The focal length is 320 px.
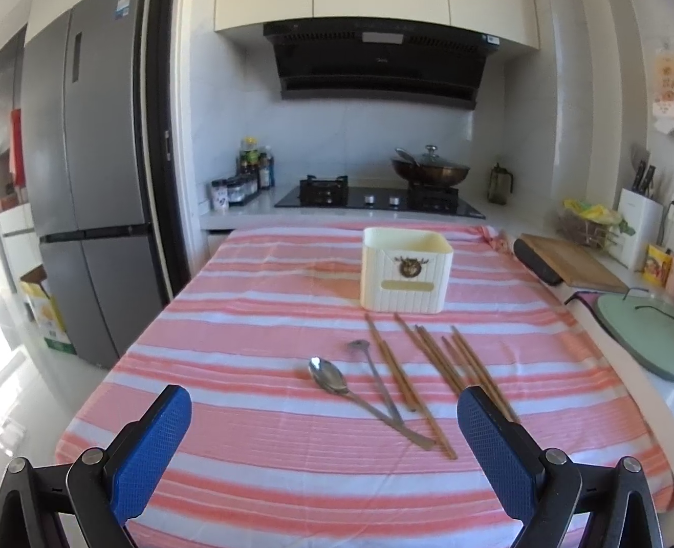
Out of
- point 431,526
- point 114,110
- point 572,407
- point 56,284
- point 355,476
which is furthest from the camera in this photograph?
point 56,284

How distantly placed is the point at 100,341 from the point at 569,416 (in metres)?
1.791

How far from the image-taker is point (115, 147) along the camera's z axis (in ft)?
2.776

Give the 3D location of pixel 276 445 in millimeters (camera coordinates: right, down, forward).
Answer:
(-68, 192, 313)

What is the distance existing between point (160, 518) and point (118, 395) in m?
0.215

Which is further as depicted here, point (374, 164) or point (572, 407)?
point (374, 164)

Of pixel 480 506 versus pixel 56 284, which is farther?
pixel 56 284

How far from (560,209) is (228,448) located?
1.225m

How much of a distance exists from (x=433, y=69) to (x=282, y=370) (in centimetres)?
131.2

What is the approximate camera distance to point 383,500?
0.251 meters

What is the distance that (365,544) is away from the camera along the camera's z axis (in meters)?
0.206

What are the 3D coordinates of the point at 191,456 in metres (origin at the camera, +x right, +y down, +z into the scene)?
(-0.164, 0.203, 0.286)

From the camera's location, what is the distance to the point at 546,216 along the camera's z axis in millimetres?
995

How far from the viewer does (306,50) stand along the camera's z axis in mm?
1070

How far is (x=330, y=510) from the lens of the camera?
24.0cm

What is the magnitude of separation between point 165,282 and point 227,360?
2.562 ft

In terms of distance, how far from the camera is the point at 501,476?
0.223 ft

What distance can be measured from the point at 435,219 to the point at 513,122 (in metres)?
0.766

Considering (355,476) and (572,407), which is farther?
(572,407)

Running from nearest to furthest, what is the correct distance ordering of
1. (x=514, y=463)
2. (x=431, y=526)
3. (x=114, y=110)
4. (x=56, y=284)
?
1. (x=514, y=463)
2. (x=431, y=526)
3. (x=114, y=110)
4. (x=56, y=284)

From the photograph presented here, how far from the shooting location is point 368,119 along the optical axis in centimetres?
137.2

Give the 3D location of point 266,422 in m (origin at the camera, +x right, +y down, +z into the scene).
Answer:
(-0.084, 0.178, 0.344)

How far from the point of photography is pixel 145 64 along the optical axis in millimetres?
711
